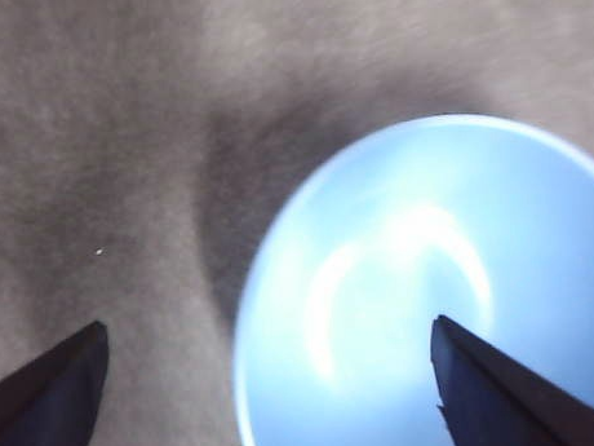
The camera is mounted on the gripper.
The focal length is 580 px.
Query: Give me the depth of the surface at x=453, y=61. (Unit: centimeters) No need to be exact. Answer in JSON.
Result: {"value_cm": 23}
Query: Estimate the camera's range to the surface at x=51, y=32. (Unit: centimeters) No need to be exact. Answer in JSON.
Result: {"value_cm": 19}
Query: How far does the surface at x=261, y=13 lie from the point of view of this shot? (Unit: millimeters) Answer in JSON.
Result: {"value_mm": 212}
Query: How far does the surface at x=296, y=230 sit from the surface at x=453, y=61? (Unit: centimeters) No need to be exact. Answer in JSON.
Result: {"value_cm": 11}
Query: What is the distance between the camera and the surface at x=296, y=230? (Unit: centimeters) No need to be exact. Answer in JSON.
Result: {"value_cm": 17}
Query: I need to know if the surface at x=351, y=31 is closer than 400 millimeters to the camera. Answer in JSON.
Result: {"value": true}
